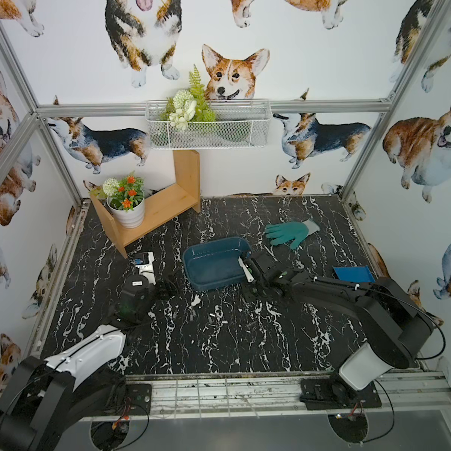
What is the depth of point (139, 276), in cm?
69.7
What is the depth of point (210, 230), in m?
1.136
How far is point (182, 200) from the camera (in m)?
1.147
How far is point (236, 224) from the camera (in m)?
1.158
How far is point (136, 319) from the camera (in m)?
0.671
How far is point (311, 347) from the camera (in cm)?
84.2
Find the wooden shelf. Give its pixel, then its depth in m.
(165, 203), 1.162 m
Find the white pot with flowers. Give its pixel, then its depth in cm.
(125, 196), 94.4 cm
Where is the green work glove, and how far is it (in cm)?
(296, 233), 110.1 cm
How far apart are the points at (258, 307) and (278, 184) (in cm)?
57.5
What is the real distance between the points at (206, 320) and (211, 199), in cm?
54.5
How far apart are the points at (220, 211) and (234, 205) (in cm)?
7.0
